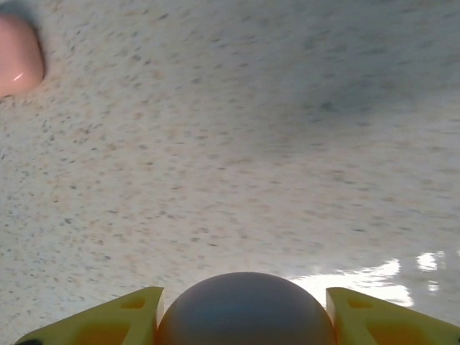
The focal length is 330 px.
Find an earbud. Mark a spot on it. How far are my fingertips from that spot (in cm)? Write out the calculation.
Where the fingertips would meet: at (247, 304), depth ~ 9.3 cm
Earbud: at (7, 58), depth ~ 18.7 cm
Forward = object depth - fingertip depth = 18.7 - 9.3 = 9.4 cm
Right of the fingertips ~ -13.8 cm
Down from the fingertips ~ -10.8 cm
Straight-line distance = sqrt(forward**2 + right**2 + down**2) = sqrt(9.4**2 + (-13.8)**2 + (-10.8)**2) = 19.9 cm
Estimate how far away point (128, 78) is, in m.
0.191
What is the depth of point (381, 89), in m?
0.157
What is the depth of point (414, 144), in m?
0.158
